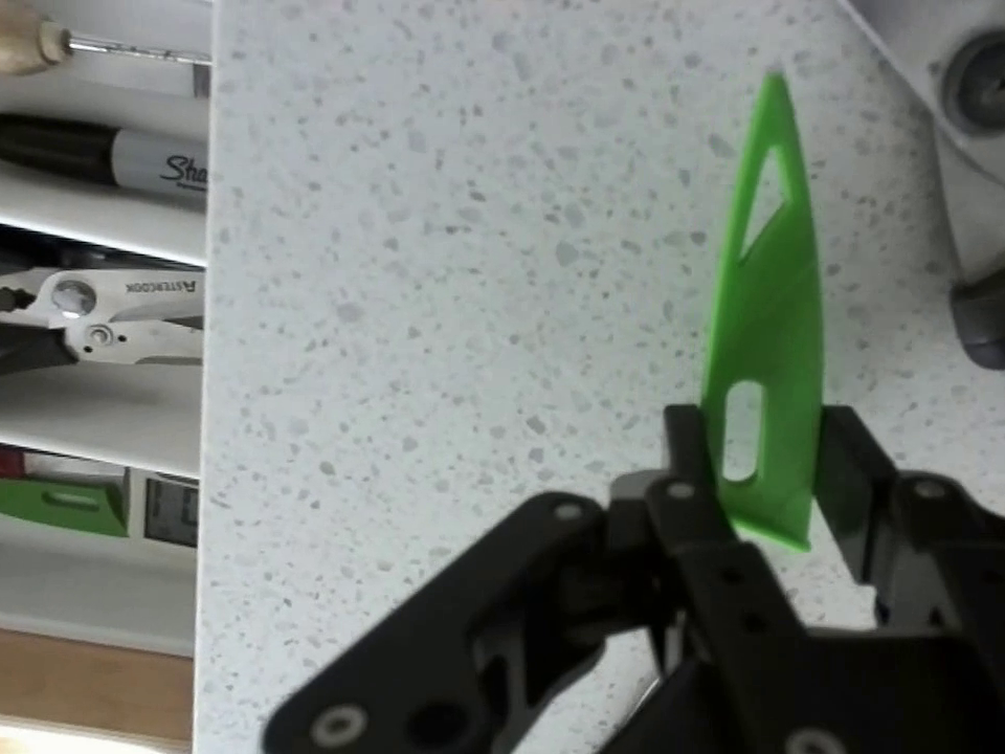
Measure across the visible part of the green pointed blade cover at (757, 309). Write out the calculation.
Real size ≈ 2.3 cm
Edges: (712, 307), (822, 314)
Size in the image = √((822 − 712)² + (314 − 307)²) = 110 px
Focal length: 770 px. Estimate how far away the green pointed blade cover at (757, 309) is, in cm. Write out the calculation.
Depth = focal length × real size ÷ size in the image = 770 × 2.3 ÷ 110 = 16.1 cm
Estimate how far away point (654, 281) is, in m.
0.171
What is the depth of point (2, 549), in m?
0.367
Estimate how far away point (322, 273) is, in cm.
16.9
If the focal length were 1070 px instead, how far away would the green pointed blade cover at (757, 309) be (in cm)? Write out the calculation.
Depth = focal length × real size ÷ size in the image = 1070 × 2.3 ÷ 110 = 22.4 cm
